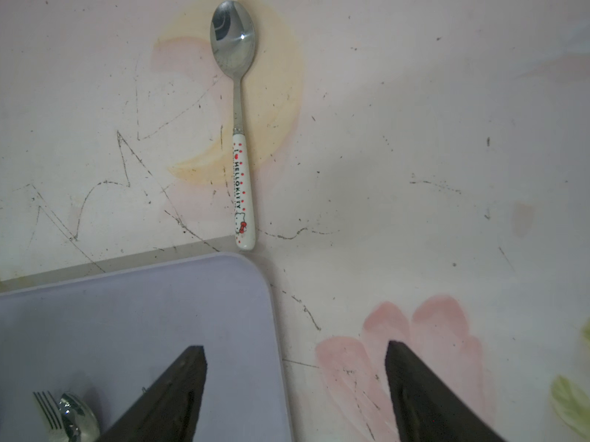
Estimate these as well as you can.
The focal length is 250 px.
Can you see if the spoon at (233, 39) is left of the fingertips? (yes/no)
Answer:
yes
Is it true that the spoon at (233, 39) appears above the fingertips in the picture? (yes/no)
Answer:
Yes.
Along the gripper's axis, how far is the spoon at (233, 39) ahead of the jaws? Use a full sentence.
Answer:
The along-axis distance from the fingertips to the spoon at (233, 39) works out to 15.2 cm.
